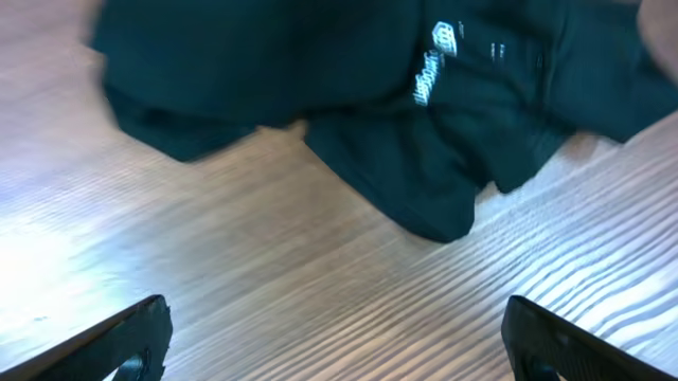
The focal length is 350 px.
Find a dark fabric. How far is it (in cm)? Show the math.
Position in the image: (514, 89)
Edge pixels: (119, 121), (655, 121)
Size in pixels = 655 − 119 = 536 px
Real size ≈ 44.0 cm
Distance = focal length × real size / size in pixels = 350 × 44.0 / 536 = 28.7 cm
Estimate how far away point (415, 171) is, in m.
0.260
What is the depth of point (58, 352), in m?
0.063
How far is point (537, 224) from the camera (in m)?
0.277
